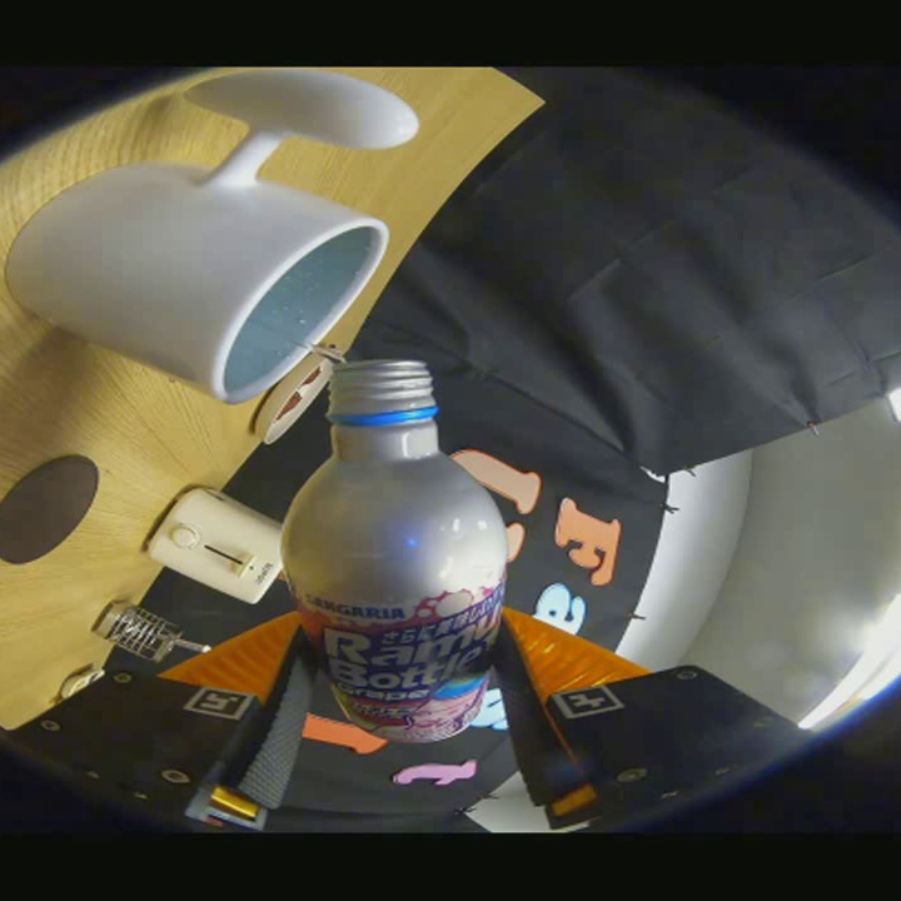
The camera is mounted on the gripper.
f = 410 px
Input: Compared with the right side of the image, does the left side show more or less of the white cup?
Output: more
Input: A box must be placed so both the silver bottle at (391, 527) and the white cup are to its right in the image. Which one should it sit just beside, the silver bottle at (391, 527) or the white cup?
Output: the white cup
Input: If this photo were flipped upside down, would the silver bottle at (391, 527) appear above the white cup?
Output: yes
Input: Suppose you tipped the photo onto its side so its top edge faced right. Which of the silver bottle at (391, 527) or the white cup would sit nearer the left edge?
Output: the silver bottle
